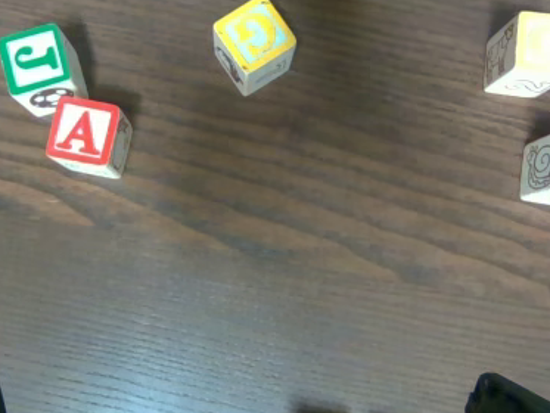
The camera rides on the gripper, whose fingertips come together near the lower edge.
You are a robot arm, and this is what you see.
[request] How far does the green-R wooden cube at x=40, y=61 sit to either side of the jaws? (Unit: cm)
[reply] left 9.0 cm
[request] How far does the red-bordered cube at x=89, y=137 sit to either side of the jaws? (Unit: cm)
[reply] left 6.6 cm
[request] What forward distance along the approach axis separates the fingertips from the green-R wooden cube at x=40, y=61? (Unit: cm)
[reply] 16.7 cm
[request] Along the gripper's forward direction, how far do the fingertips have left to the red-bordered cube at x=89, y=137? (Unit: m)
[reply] 0.148 m
